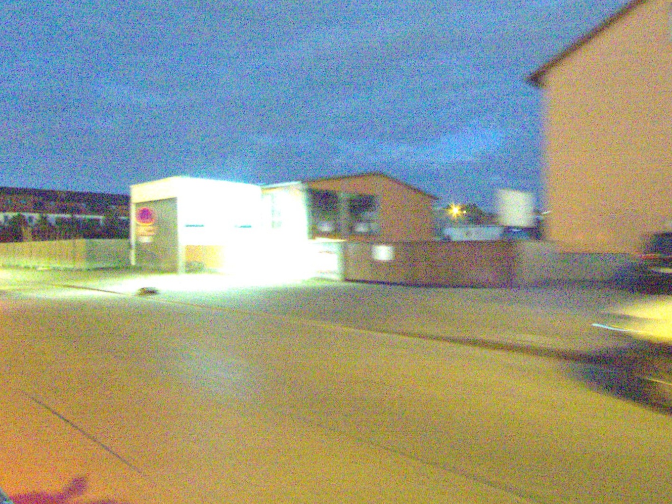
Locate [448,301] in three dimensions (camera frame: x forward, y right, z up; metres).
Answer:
(11.62, 2.68, -1.16)

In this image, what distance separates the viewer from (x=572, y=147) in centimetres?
1755

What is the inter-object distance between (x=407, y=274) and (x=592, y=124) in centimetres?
850

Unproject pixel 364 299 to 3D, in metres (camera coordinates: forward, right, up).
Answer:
(12.96, 0.75, -1.22)

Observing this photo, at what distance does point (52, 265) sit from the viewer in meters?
38.3

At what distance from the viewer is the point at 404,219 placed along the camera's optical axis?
2740 cm

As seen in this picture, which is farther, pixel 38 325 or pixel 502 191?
pixel 502 191

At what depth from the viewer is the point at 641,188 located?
52.3ft

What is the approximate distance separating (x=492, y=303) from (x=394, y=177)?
643 inches

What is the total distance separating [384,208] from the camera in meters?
26.2

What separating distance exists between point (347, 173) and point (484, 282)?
10.7m

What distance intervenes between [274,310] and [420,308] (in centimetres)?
359

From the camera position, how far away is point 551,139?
712 inches

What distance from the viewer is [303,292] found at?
1537 cm

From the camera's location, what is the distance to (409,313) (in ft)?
35.1

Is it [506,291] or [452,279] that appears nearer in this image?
[506,291]

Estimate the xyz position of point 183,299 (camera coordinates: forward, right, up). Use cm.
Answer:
(1540, -460, -140)

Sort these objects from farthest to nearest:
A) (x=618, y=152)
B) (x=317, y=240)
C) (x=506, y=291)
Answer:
1. (x=317, y=240)
2. (x=618, y=152)
3. (x=506, y=291)

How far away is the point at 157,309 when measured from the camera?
13.0m

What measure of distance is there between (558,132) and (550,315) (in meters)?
11.2

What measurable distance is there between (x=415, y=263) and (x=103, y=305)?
10004 mm

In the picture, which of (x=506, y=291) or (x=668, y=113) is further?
(x=668, y=113)

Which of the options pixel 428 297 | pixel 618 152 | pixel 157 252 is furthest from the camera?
pixel 157 252
